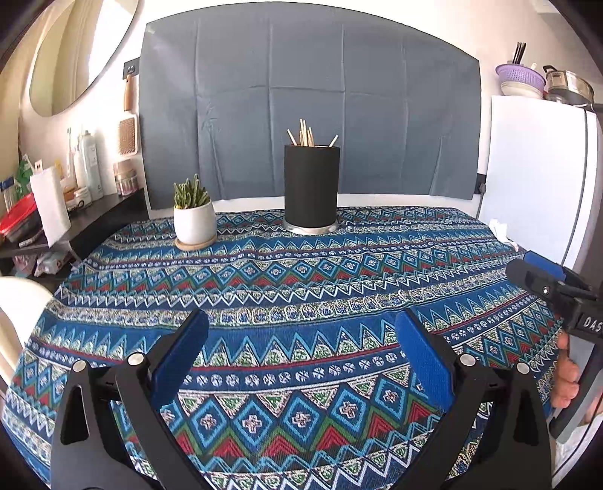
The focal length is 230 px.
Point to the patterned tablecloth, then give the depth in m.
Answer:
[302, 287], 0.293 m

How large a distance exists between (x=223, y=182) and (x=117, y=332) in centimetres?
49.3

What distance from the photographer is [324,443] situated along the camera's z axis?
0.397 feet

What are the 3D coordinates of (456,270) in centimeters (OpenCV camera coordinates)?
(26.1, 4.1, 32.3)

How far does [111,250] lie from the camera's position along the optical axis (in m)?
0.357

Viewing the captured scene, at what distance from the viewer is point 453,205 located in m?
0.747

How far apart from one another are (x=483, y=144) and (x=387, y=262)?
79.3 centimetres

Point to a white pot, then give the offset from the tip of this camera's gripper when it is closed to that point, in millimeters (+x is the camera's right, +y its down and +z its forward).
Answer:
(194, 219), offset (-174, -78, 222)

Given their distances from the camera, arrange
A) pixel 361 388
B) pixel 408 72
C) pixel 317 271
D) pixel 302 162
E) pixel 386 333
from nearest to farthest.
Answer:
pixel 361 388 < pixel 386 333 < pixel 317 271 < pixel 302 162 < pixel 408 72

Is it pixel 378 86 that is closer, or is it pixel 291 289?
pixel 291 289

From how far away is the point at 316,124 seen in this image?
566mm

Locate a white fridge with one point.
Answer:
(535,177)

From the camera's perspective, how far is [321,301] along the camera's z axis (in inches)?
10.50

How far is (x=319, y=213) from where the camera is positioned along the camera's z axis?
43.0 centimetres

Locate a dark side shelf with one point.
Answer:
(94, 225)

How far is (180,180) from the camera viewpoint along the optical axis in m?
0.579

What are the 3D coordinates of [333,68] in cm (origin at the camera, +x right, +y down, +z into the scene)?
(9.0, -48.6, 49.6)

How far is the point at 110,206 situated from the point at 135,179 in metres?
0.135

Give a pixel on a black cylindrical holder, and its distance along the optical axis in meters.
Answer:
(312, 189), 0.407 meters

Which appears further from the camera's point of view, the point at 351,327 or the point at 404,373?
the point at 351,327

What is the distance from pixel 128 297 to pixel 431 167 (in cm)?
86.8

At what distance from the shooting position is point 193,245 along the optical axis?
370 millimetres
